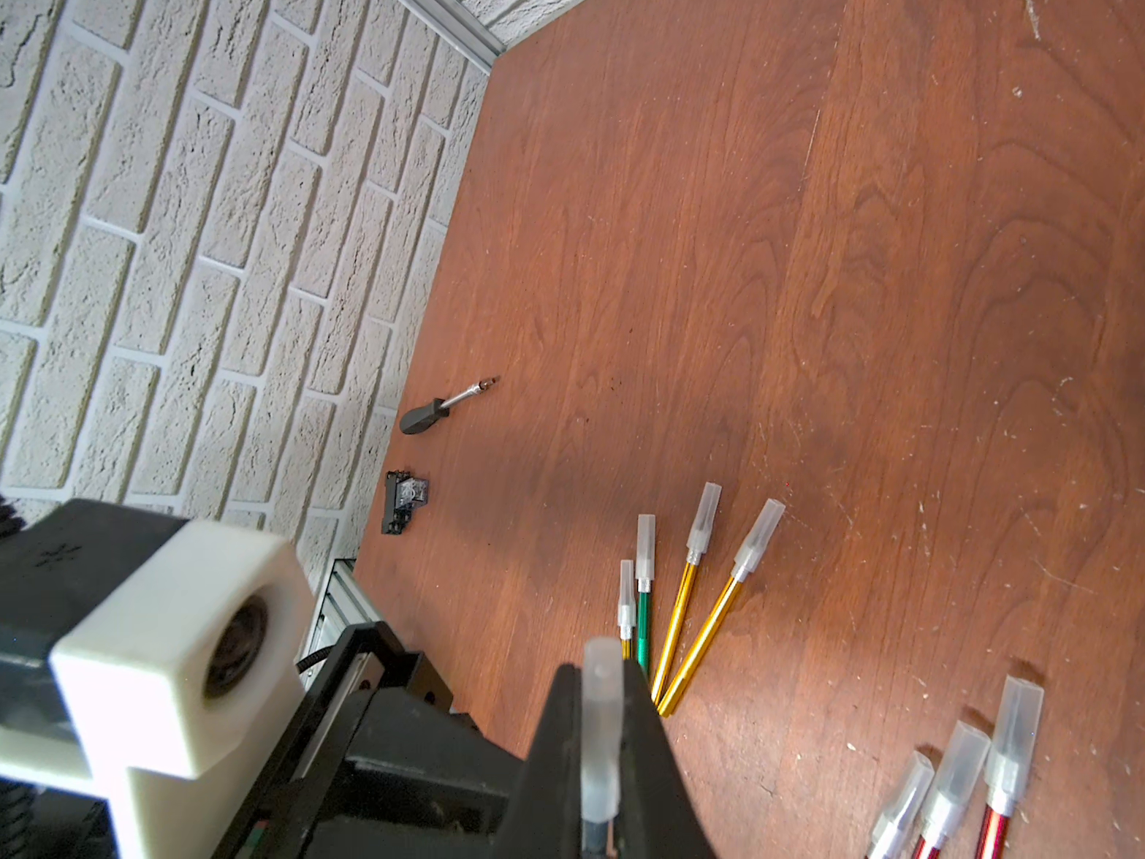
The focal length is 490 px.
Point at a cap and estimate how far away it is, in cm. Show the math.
Location: (754, 546)
Endpoints: (735, 580), (779, 501)
Size in the image = √((779 − 735)² + (580 − 501)²) = 90 px
Actual size ≈ 4.9 cm
Depth = focal length × actual size ÷ size in the image = 490 × 4.9 ÷ 90 = 26.7 cm
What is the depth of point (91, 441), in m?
0.51
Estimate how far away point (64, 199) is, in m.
0.47
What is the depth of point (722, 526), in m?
0.30
